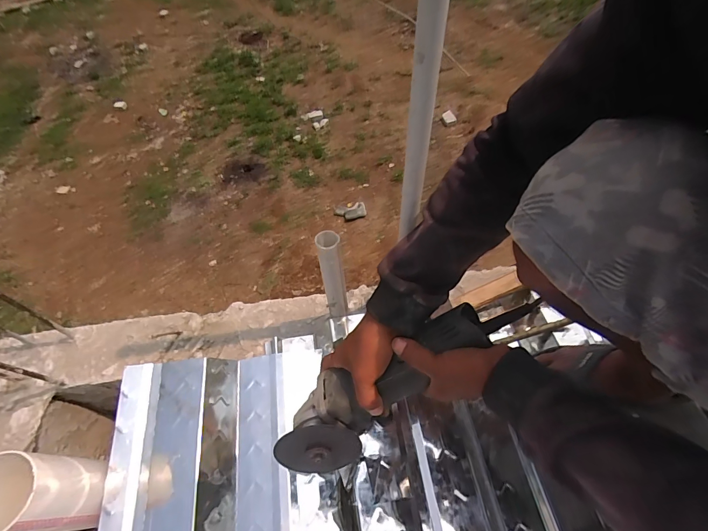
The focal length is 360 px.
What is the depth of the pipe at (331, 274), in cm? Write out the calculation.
Opposite edges: (326, 230), (336, 317)
True size ≈ 12.9 cm
Size in pixels = sqrt((336 - 326)^2 + (317 - 230)^2) = 88 px
Distance = focal length * true size / size in pixels = 360 * 12.9 / 88 = 52.8 cm
